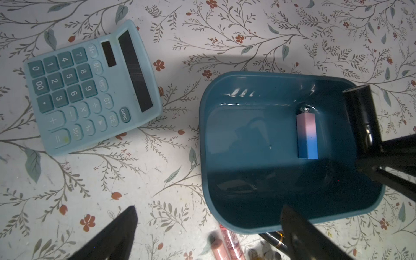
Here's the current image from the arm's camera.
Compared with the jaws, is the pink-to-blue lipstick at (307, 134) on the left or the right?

right

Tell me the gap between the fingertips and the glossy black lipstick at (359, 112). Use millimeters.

168mm

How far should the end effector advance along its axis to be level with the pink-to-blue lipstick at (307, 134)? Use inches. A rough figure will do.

5in

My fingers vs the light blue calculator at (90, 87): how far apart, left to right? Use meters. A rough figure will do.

left: 0.14m

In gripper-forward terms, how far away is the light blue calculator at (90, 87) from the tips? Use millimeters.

117mm

